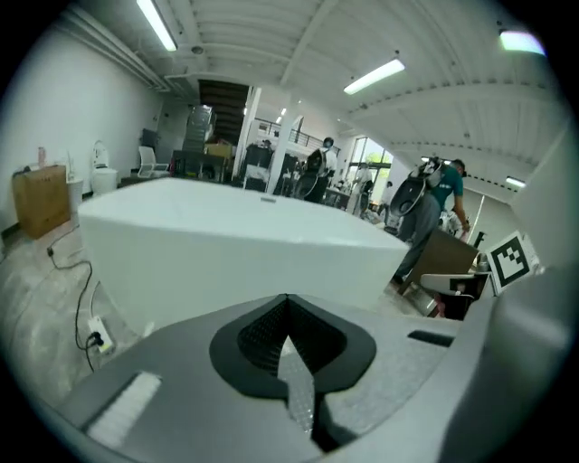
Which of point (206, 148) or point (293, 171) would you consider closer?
point (206, 148)

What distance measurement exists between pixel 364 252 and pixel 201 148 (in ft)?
11.476

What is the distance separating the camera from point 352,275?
0.515m

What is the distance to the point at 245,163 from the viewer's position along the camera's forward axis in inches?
114.93

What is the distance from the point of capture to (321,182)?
2071 millimetres

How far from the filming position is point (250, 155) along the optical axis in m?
2.829

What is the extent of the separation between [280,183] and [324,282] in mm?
2846

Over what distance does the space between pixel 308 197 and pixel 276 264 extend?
189.5 cm

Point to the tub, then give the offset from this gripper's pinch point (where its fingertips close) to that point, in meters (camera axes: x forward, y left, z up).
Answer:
(226,243), offset (0.197, 0.149, 0.017)

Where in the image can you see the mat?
[299, 388]

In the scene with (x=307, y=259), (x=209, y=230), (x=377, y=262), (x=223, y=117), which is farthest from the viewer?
(x=223, y=117)

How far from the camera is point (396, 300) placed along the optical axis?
101.3 centimetres

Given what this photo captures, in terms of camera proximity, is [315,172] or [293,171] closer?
[315,172]

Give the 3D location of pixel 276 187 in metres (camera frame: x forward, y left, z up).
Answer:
(3.025, 0.225, 0.933)

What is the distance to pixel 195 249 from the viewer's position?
0.288 metres

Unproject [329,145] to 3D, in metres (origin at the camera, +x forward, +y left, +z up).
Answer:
(2.066, -0.744, 1.430)

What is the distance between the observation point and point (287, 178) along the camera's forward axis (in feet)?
9.328

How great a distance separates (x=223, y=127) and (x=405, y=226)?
16.168 feet

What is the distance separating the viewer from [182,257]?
0.284 meters
